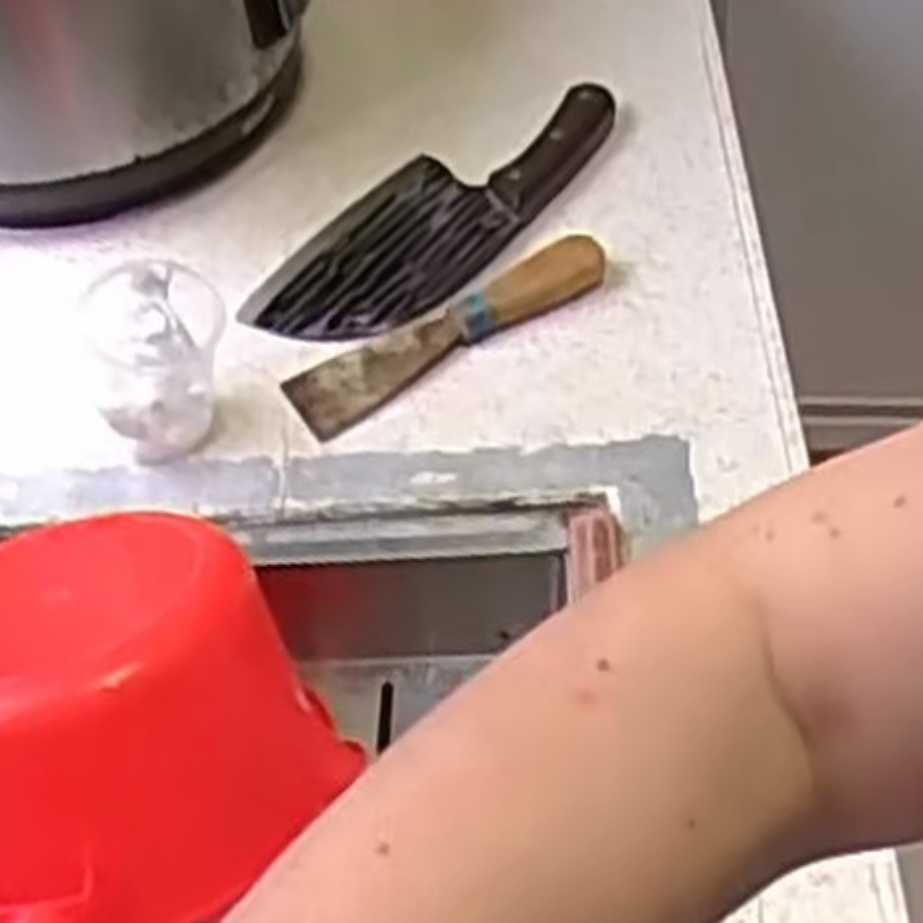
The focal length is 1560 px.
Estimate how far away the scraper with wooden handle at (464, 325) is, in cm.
78.9
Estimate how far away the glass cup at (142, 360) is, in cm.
74.1
